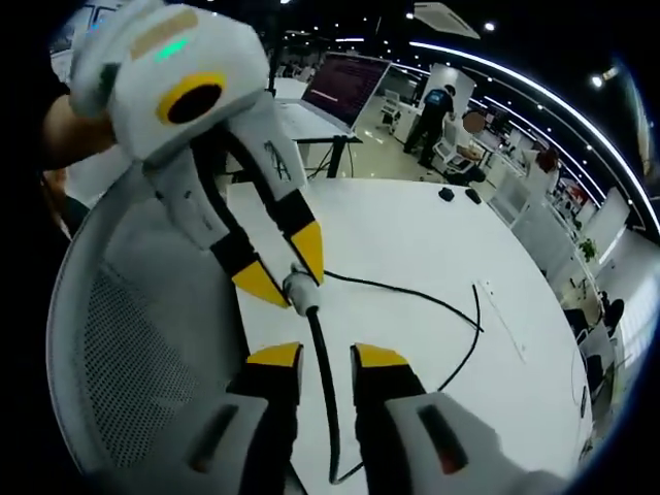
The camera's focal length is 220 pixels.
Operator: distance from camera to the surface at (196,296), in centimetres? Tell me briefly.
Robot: The distance between the lens and the surface at (196,296) is 28.4 cm.
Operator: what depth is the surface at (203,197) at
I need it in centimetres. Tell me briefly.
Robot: Looking through the camera, the surface at (203,197) is about 10.1 cm away.
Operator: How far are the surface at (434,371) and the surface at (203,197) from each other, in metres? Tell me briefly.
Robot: As the crow flies, the surface at (434,371) to the surface at (203,197) is 0.404 m.
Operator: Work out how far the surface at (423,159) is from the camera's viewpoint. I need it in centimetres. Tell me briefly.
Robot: The distance between the lens and the surface at (423,159) is 304.5 cm.
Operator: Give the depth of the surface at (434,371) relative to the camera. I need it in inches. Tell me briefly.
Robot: The surface at (434,371) has a depth from the camera of 12.0 in.
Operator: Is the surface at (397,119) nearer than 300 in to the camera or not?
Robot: yes
